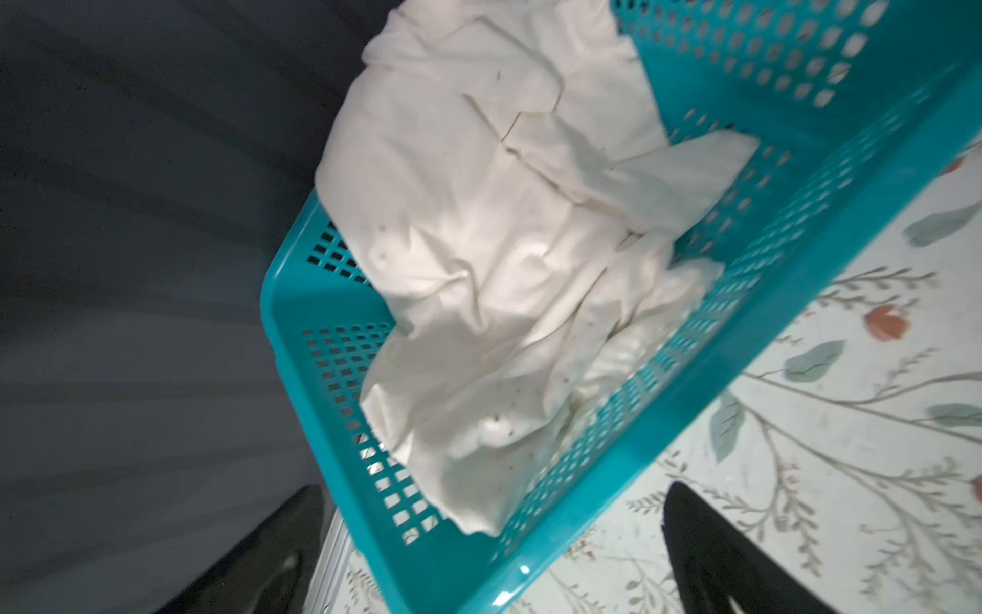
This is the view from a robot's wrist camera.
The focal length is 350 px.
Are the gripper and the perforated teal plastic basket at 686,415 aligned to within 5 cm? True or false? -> false
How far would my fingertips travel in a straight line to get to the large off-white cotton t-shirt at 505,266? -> Distance is 18.4 cm.
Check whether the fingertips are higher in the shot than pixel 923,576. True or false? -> True.
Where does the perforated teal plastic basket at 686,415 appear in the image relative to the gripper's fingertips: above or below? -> In the image, the perforated teal plastic basket at 686,415 is above the gripper's fingertips.
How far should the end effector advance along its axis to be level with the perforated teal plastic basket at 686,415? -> 2.9 cm forward.
